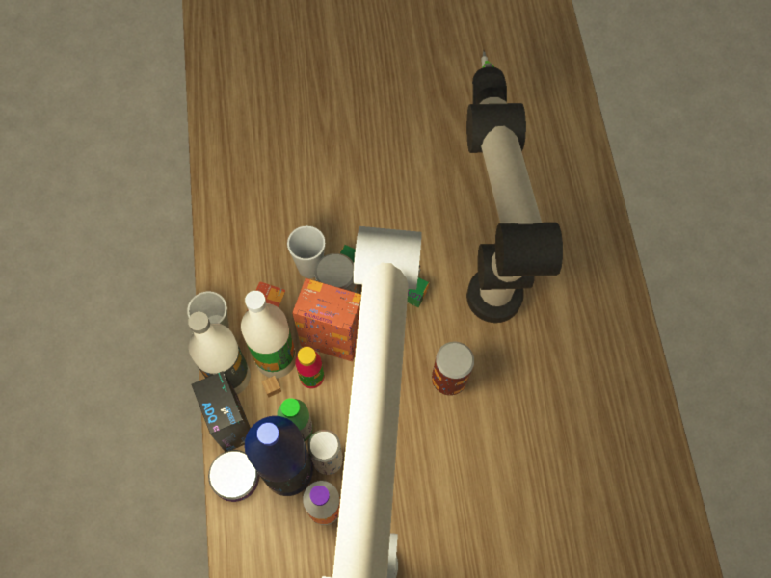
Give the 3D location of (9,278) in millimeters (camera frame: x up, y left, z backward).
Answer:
(30, 1101, -2452)

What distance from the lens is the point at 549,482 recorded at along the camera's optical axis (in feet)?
4.85

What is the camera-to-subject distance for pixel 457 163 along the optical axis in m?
1.72

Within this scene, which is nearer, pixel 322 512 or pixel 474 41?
pixel 322 512

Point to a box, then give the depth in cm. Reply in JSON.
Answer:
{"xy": [222, 410], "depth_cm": 135.9}

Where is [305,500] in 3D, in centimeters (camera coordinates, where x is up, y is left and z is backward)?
(-34.1, 13.0, -135.0)

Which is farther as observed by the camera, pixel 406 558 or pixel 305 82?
pixel 305 82

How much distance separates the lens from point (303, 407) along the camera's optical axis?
139.4 cm

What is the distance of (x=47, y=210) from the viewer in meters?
2.54

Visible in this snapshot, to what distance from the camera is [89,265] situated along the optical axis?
2.47m

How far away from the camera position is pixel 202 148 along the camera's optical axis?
1722 mm

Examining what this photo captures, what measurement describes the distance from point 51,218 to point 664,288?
1842 millimetres

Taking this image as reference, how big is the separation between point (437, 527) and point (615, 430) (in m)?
0.37

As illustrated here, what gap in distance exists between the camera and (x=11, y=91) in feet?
8.84

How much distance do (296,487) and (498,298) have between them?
0.49m

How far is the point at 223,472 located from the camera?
144.2 cm

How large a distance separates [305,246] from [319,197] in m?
0.14

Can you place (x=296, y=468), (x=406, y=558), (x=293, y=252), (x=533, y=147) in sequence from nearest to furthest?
1. (x=296, y=468)
2. (x=406, y=558)
3. (x=293, y=252)
4. (x=533, y=147)
